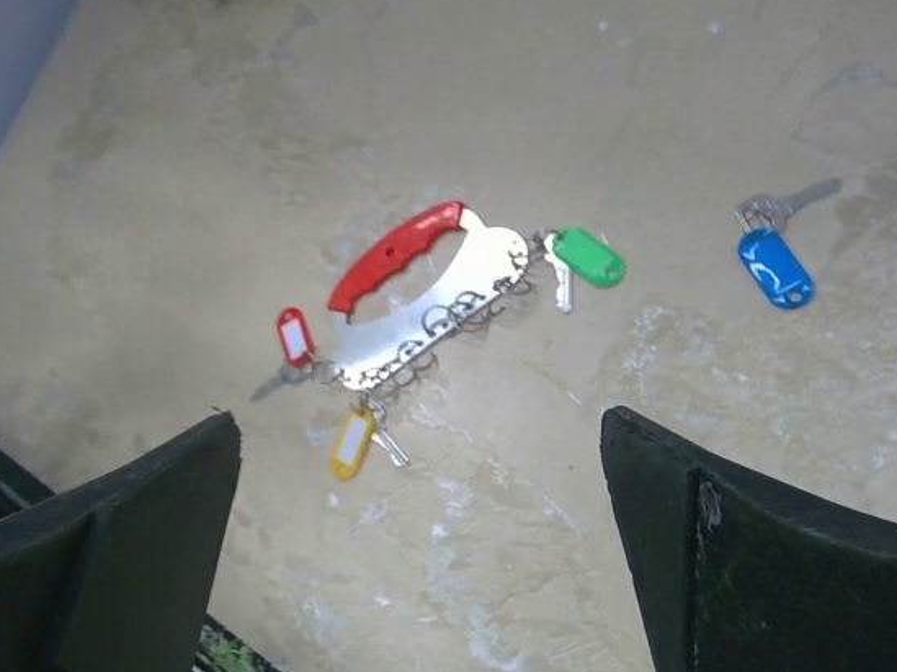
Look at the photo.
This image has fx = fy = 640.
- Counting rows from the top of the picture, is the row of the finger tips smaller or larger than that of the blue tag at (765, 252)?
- Larger.
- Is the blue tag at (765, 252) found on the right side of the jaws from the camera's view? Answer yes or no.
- Yes.
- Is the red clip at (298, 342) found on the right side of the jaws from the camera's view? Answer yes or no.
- No.
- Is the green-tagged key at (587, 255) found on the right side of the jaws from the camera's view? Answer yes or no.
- Yes.
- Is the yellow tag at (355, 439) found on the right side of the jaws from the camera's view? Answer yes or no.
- No.
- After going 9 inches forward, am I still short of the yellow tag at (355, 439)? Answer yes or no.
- No.
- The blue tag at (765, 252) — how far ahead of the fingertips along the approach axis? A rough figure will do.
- 18 centimeters.
